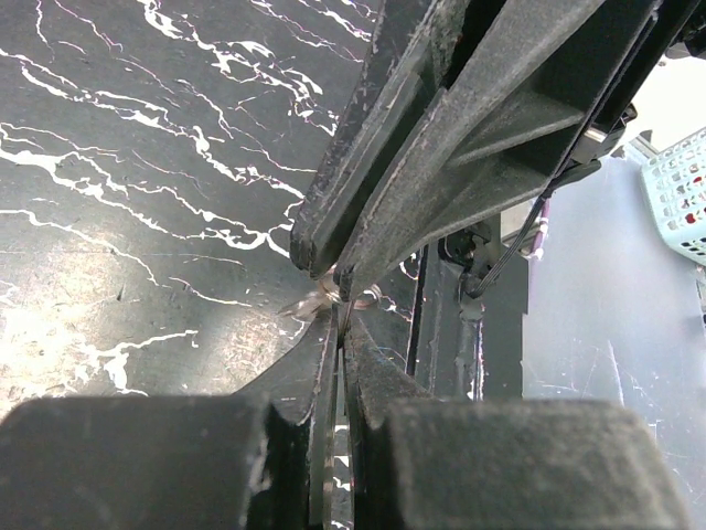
distance camera to point [673, 181] - 0.636 m
distance camera to point [483, 155] - 0.101 m
distance camera to point [393, 127] - 0.096 m
distance camera to point [206, 476] - 0.030 m
distance camera to point [60, 57] - 0.278 m
distance camera to point [250, 131] - 0.334 m
